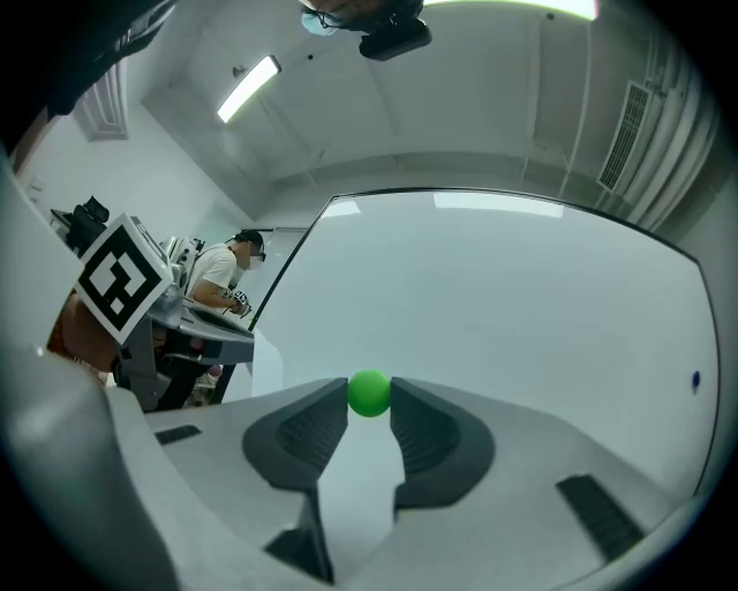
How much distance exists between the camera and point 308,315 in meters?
0.34

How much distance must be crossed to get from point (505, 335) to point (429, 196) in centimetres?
33.2

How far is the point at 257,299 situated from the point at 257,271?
476 mm

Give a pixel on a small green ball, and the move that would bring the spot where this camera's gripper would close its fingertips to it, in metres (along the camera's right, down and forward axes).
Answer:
[370, 391], offset (0.008, 0.011, -0.003)

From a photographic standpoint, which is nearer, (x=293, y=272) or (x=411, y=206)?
(x=411, y=206)

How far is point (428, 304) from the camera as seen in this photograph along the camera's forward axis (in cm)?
25.6

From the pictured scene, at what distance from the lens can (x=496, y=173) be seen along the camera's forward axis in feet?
4.54

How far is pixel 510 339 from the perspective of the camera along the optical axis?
0.19m

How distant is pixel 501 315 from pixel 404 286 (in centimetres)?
15.3

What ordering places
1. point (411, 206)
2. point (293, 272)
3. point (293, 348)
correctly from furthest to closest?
point (293, 272), point (411, 206), point (293, 348)

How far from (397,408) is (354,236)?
0.37m

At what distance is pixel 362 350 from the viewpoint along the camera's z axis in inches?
10.27

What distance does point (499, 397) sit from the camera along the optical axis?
0.16 metres

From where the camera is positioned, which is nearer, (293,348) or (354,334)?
(354,334)

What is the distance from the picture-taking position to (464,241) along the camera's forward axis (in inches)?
11.02

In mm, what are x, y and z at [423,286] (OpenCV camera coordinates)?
(87, -10, 273)

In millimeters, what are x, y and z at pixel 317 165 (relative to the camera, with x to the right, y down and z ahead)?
(-763, -1871, 2161)

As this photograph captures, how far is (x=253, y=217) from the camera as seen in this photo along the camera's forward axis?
2729 mm
